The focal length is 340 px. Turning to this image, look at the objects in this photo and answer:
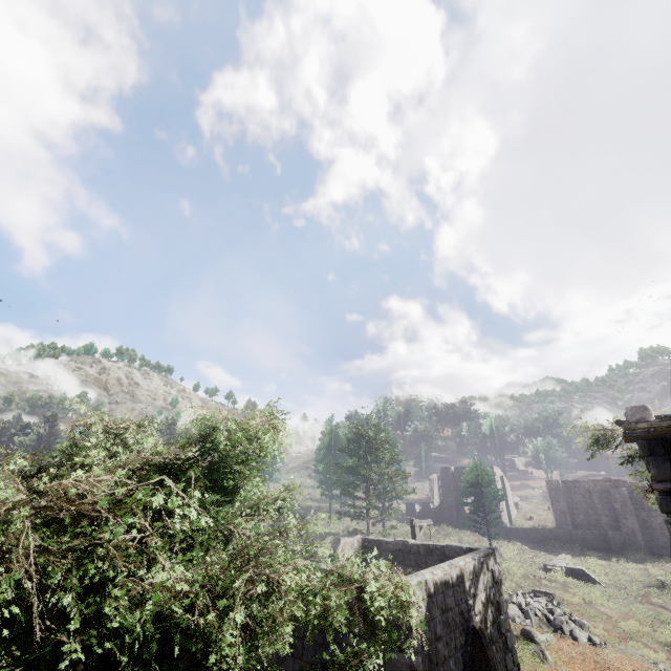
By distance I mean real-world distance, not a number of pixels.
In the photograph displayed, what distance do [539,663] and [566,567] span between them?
1449 centimetres

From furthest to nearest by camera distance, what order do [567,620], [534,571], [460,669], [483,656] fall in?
[534,571]
[567,620]
[483,656]
[460,669]

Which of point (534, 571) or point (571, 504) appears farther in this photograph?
point (571, 504)

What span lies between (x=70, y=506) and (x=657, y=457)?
38.2ft

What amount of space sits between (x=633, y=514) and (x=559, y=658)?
2399 centimetres

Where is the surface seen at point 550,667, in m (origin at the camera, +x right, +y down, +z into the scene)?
(8.57, 13.21, 13.35)

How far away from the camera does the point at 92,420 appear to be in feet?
19.6

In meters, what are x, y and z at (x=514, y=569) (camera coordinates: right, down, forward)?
(12.61, 16.53, 23.67)

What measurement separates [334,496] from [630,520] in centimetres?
2910

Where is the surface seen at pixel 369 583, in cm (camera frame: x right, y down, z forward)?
(41, 301, 407)

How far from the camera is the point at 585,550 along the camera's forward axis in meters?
29.8

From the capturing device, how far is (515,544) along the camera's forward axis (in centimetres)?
3033

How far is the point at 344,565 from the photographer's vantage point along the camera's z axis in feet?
15.0

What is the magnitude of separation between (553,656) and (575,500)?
2408cm

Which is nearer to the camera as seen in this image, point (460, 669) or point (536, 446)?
point (460, 669)

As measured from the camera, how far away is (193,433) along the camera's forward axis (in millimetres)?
4453

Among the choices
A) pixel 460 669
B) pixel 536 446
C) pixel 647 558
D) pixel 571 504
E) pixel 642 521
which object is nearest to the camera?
pixel 460 669

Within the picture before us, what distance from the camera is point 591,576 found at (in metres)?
23.6

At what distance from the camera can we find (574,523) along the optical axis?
106 feet

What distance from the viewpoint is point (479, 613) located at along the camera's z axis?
9438 mm

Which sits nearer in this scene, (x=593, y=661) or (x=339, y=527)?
(x=593, y=661)

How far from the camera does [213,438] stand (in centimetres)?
412

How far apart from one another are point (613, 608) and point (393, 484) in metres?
13.8
